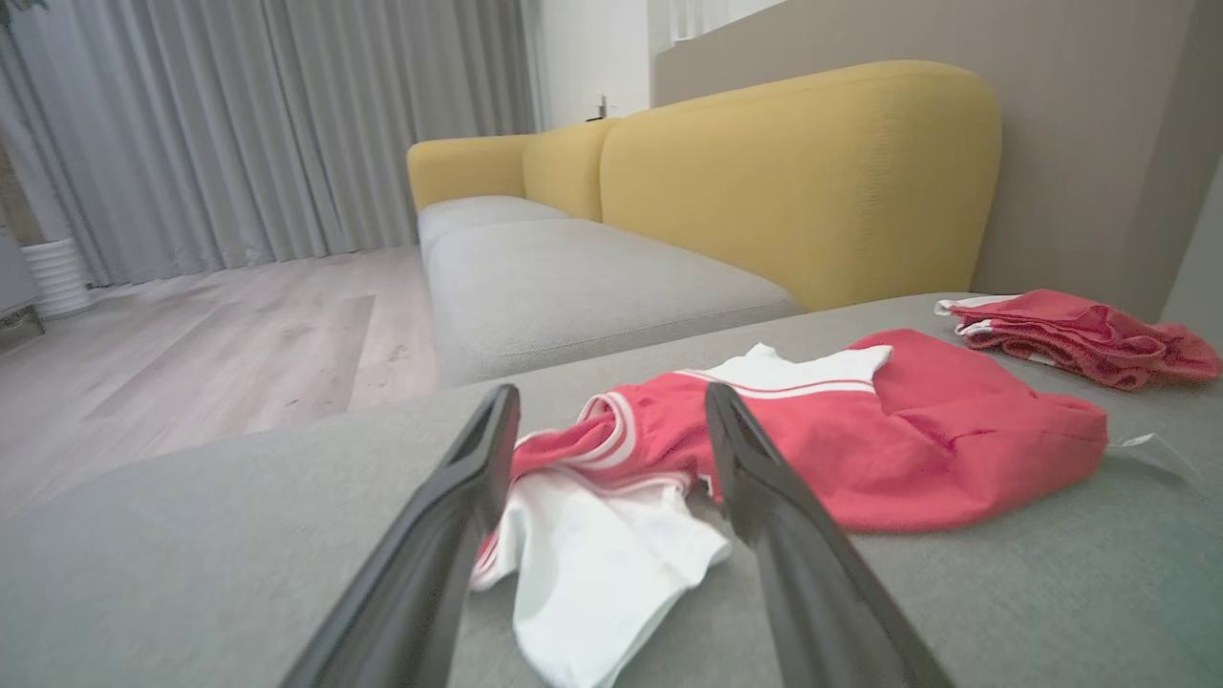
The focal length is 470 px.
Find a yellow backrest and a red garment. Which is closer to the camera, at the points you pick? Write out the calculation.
Yellow backrest: at (813, 178), depth: about 76.1 cm
Red garment: at (923, 442), depth: about 25.5 cm
Compare the depths: 25.5 < 76.1
Closer to the camera: red garment
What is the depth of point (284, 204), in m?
3.10
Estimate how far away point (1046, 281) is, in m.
0.74
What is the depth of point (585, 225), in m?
1.44
